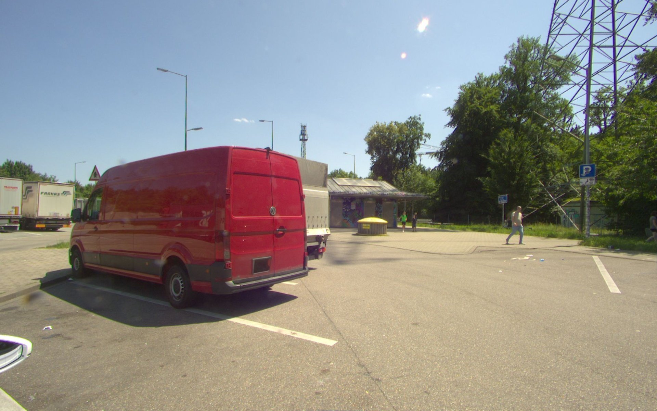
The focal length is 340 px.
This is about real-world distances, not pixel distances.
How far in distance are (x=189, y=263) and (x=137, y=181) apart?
2441 millimetres

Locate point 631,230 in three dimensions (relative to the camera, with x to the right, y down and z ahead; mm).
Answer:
(23341, 1396, 25956)

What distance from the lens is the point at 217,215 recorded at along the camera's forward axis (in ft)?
16.2

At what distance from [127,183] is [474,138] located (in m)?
53.9

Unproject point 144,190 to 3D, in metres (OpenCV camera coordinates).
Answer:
(-3.45, -0.37, 6.28)

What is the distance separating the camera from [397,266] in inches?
388

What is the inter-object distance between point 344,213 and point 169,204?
24.1m

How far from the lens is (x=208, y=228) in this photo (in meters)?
4.99

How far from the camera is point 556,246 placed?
1538 centimetres

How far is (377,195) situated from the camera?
28029 millimetres

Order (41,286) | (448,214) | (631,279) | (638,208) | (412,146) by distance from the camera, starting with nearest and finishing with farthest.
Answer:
1. (41,286)
2. (631,279)
3. (638,208)
4. (448,214)
5. (412,146)

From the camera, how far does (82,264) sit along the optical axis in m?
7.89

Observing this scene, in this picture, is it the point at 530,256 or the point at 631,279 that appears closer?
the point at 631,279

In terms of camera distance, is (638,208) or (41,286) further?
(638,208)

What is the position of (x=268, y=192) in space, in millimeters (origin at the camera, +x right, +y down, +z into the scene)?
(-979, -295, 5475)

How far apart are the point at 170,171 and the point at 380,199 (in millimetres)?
25503

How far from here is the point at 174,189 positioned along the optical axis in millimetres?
5643

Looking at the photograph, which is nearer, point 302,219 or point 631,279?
point 302,219

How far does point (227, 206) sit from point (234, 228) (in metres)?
0.33

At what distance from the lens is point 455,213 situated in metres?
55.9

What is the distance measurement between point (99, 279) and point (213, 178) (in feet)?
15.8

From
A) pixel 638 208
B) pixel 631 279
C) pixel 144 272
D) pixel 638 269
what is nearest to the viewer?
pixel 144 272

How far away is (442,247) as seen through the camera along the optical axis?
15480 mm
